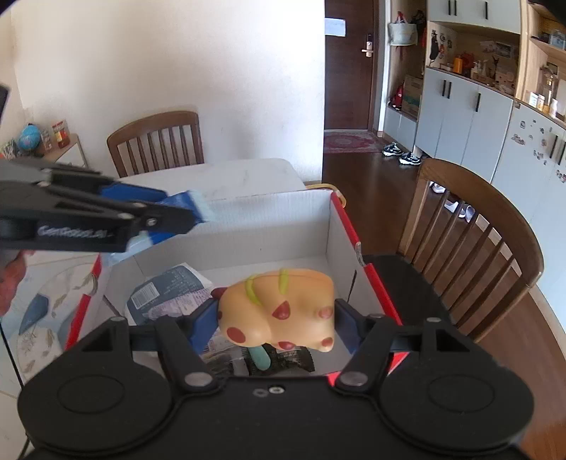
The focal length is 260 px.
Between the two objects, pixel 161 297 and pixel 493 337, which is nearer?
pixel 161 297

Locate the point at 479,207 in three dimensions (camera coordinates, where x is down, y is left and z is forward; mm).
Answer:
(-85, -486, 495)

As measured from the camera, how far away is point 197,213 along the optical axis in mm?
186

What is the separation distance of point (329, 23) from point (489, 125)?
1.82m

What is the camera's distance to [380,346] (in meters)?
0.07

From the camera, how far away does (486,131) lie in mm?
1229

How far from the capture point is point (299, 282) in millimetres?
126

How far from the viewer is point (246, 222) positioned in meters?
0.32

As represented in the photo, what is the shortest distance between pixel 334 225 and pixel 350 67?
2.82m

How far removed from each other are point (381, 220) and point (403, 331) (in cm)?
169.6

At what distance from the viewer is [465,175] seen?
0.52 metres

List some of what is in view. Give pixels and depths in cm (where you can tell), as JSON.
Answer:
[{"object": "grey-blue printed pouch", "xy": [169, 293]}, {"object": "dark wrapper", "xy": [286, 360], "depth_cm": 23.7}, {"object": "orange spotted toy", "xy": [279, 308], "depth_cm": 12.1}, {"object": "patterned mat", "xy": [46, 318]}]

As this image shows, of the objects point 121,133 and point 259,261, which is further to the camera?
point 121,133

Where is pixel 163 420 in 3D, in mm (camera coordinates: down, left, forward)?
(36, 23, 42)

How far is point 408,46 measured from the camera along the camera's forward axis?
1884mm

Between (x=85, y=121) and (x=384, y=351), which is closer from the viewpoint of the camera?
(x=384, y=351)

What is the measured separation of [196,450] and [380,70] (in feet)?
10.16

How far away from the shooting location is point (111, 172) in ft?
3.87
